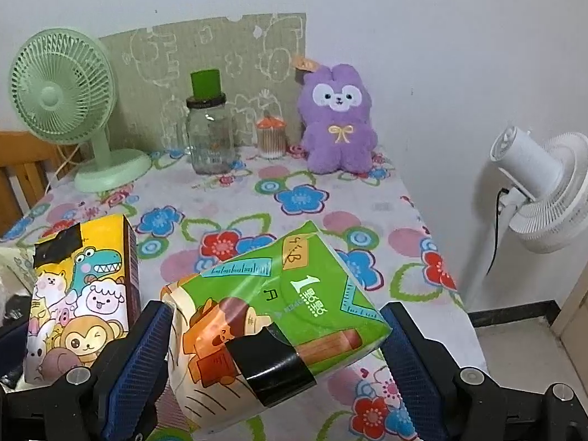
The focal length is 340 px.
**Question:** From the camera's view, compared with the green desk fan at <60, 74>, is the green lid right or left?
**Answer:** right

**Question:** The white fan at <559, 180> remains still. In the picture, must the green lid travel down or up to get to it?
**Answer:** down

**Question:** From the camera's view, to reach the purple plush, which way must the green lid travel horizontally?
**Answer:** right

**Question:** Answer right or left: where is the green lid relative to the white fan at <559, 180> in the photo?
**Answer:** left

